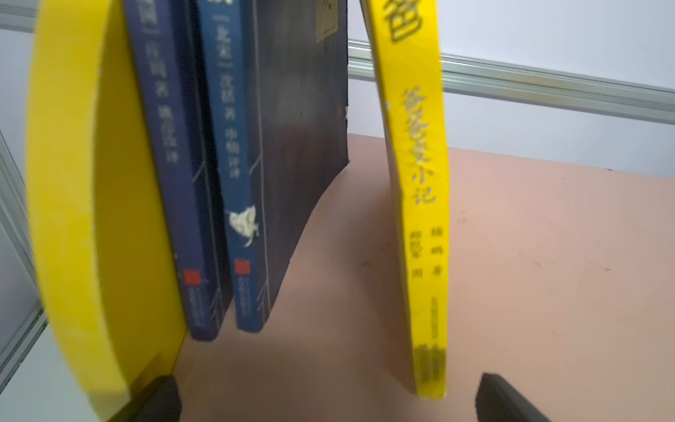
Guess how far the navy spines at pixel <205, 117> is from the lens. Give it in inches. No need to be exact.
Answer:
The navy spines at pixel <205, 117> sits about 3 in away.
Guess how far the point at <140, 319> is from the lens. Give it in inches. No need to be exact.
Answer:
The point at <140, 319> sits about 3 in away.
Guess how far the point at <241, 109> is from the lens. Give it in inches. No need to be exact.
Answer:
The point at <241, 109> sits about 3 in away.
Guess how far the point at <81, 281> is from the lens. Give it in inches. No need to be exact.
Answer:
The point at <81, 281> sits about 3 in away.
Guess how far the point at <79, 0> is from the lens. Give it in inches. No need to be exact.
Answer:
The point at <79, 0> sits about 2 in away.
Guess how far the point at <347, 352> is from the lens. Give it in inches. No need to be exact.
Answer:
The point at <347, 352> sits about 5 in away.
